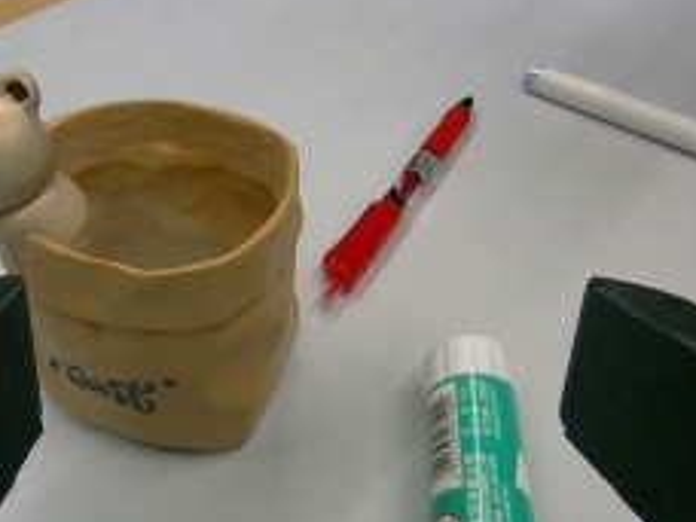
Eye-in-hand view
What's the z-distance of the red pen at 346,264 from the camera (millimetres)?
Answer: approximately 236 mm
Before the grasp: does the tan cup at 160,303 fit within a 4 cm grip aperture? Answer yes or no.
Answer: no
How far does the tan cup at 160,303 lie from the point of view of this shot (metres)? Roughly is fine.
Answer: approximately 0.15 m
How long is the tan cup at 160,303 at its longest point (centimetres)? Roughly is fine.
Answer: approximately 10 cm
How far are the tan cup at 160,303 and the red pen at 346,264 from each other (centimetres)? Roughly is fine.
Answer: approximately 11 cm
